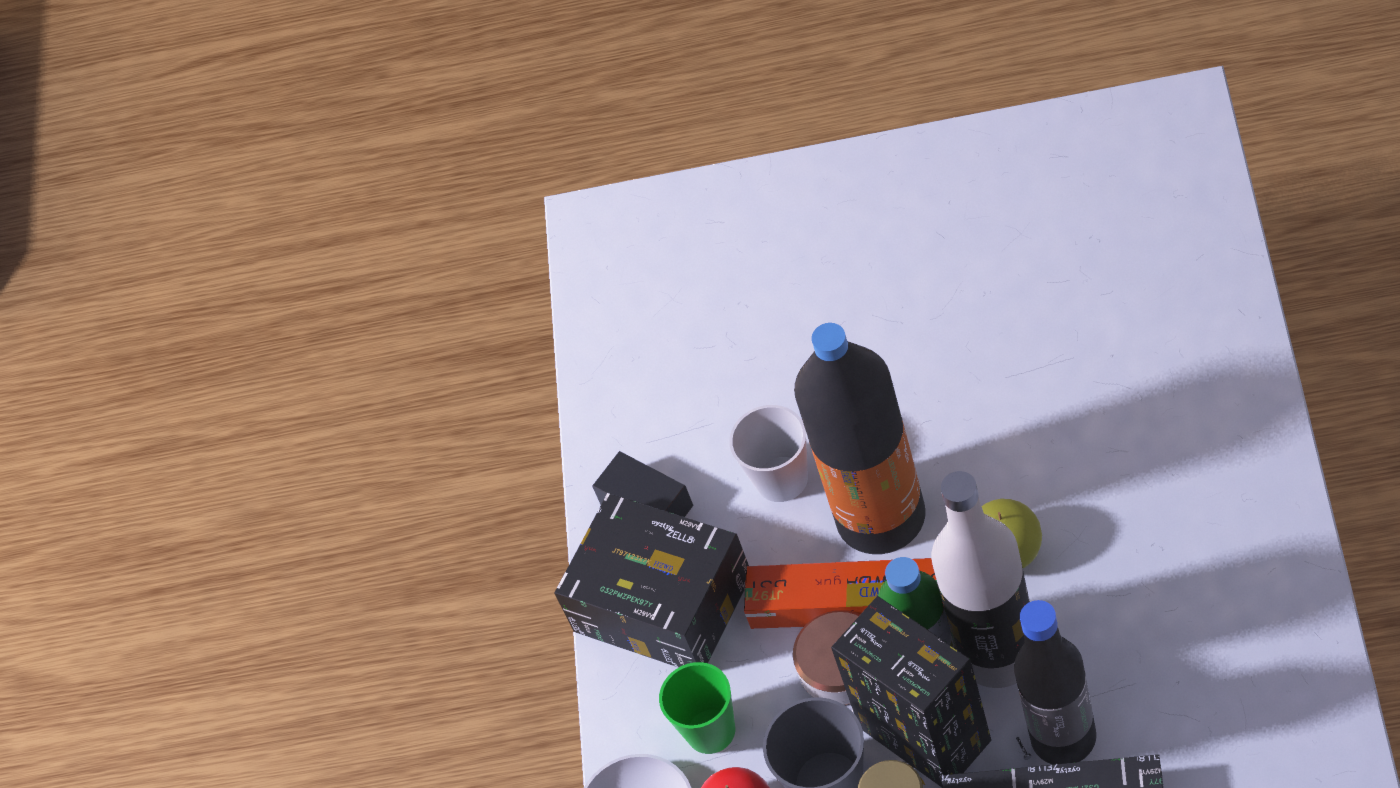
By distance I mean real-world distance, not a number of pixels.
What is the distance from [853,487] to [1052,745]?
29.8 centimetres

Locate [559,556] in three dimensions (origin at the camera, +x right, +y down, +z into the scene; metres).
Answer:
(-0.178, 0.205, 3.568)

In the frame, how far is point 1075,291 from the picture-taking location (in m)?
2.818

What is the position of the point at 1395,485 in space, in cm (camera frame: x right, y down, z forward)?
(83.4, 11.0, 338.6)

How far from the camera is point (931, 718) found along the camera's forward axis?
2.440 metres

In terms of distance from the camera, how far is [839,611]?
2637mm

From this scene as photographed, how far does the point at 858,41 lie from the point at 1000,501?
1.419 metres

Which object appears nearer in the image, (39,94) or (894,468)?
(894,468)

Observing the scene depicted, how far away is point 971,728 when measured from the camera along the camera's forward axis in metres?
2.520

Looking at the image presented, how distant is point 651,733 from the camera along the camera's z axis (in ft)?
8.680

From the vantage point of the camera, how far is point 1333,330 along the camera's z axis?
3.520 metres

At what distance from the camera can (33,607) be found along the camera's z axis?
12.099 feet

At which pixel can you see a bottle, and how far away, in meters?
[980,583], 2.441 meters

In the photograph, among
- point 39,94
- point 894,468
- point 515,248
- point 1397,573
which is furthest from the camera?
point 39,94

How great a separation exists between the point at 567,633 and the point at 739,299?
75.5 centimetres

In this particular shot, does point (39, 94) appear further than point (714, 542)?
Yes

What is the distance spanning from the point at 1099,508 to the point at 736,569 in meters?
0.349

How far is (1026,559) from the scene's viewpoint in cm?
262.5
